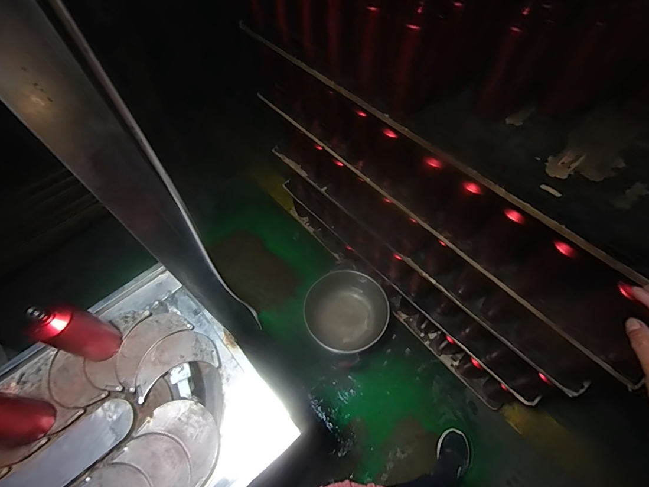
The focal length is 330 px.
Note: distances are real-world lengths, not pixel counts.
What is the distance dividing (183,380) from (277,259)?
0.984 m

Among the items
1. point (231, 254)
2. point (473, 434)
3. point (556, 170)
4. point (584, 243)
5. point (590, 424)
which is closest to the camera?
point (584, 243)

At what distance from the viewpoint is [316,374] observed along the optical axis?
1367 millimetres

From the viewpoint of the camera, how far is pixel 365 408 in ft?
4.246

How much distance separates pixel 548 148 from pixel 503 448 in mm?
1144

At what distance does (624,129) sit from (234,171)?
1539 mm

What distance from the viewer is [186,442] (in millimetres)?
649

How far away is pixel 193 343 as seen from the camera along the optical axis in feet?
2.452

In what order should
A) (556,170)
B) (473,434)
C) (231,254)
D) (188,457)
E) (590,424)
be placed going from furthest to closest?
1. (231,254)
2. (473,434)
3. (590,424)
4. (188,457)
5. (556,170)

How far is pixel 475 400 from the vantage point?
130.9 centimetres

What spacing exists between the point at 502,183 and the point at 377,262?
71.0 cm

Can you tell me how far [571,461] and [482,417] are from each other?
28.8 cm

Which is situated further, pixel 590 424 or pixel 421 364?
pixel 421 364

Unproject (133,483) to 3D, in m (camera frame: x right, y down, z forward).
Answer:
(-0.358, 0.449, 0.617)

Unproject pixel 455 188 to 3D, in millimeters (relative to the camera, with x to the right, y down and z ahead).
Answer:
(285, -121, 718)

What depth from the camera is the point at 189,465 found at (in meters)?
0.623

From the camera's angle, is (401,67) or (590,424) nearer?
(401,67)

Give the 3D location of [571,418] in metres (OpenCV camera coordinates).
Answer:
(0.836, 0.591, 1.113)

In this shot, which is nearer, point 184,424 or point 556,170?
point 556,170

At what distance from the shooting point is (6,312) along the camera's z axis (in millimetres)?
1453

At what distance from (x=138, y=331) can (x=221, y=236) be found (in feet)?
3.215

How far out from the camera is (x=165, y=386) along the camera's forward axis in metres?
0.710

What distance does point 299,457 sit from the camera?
3.964 feet
